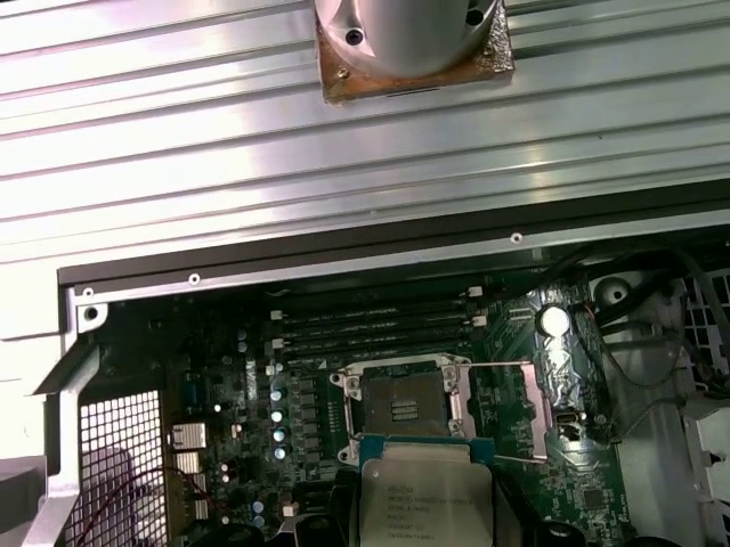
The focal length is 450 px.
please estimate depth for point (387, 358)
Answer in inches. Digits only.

13

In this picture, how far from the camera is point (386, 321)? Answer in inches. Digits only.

13

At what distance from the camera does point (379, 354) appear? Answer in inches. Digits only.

13

